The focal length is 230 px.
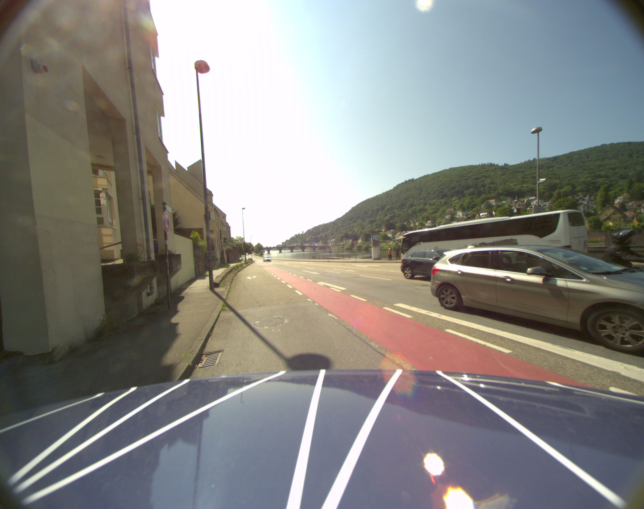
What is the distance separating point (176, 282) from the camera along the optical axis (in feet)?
35.8

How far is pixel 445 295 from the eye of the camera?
5605 mm

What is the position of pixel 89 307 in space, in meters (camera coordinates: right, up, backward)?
(-4.26, -0.92, -4.12)

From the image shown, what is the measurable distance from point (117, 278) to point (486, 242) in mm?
20154

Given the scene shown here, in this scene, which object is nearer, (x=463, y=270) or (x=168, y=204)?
(x=463, y=270)

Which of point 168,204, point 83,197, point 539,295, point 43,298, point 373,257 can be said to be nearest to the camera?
point 43,298

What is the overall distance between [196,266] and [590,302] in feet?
69.4

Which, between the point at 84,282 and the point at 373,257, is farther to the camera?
the point at 373,257

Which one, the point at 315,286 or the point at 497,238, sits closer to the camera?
the point at 315,286

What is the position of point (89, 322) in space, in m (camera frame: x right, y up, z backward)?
(-4.22, -1.17, -4.08)

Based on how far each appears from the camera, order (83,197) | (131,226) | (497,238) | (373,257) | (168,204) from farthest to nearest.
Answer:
(373,257)
(497,238)
(168,204)
(131,226)
(83,197)

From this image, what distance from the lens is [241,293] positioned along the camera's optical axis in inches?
400

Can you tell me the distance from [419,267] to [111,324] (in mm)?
10923

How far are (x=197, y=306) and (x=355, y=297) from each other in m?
5.48

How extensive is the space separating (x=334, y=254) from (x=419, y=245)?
2644cm

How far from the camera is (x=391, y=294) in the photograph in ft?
27.9

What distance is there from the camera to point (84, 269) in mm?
4061

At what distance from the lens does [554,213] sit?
13228mm

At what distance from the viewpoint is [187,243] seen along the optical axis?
49.8 ft

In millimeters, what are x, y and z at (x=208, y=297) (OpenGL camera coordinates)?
(-4670, -1655, -9230)

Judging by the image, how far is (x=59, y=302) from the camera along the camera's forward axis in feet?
11.2

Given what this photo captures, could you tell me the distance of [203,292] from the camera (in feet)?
34.7

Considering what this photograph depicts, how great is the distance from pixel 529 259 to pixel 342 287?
7216 millimetres
